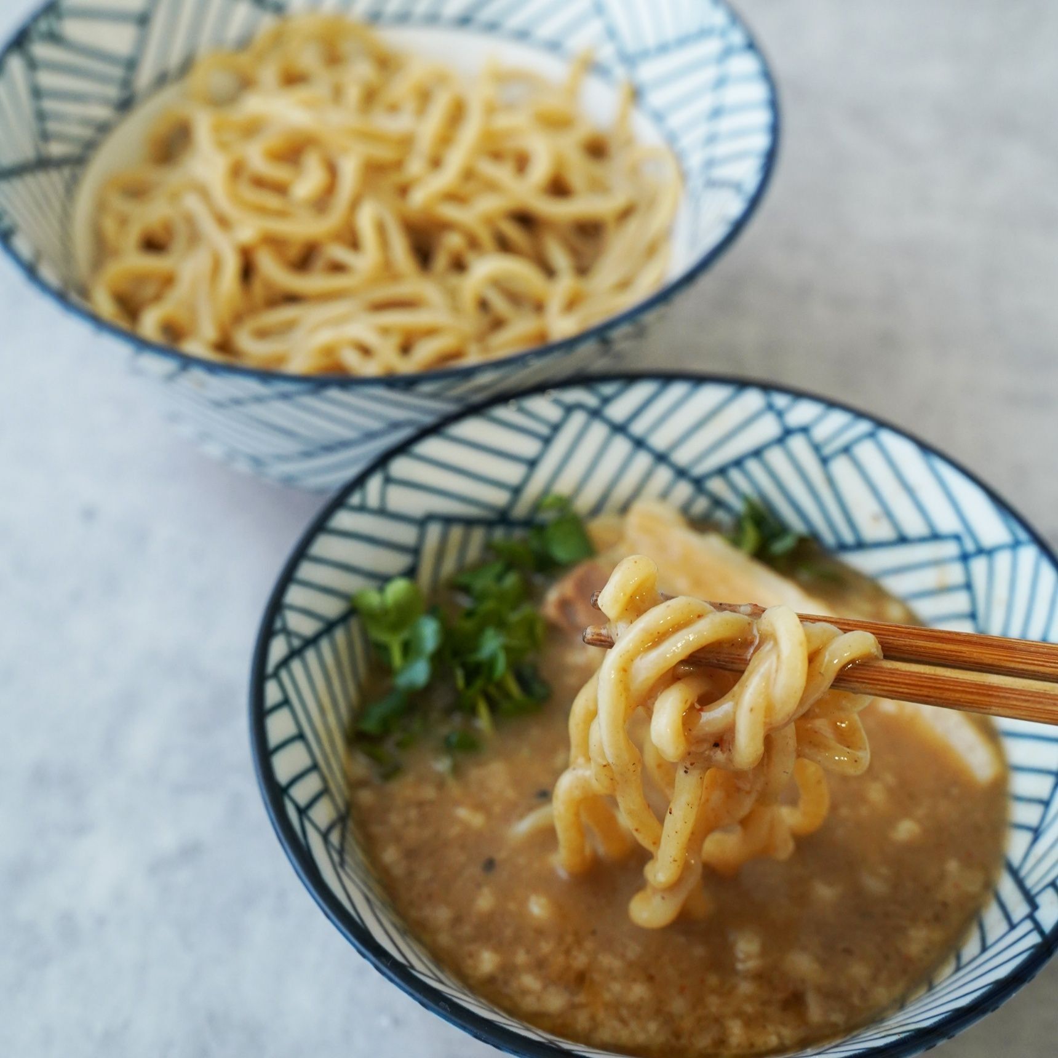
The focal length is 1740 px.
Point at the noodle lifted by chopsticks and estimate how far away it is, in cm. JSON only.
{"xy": [702, 743], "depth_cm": 28.0}
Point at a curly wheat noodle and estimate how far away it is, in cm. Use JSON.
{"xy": [377, 210], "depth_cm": 43.4}
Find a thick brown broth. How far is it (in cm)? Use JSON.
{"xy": [750, 932], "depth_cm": 31.0}
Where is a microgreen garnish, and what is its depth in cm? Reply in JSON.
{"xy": [464, 642], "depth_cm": 34.6}
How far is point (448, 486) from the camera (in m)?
0.35
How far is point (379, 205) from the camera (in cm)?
43.7
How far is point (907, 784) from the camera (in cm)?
32.9
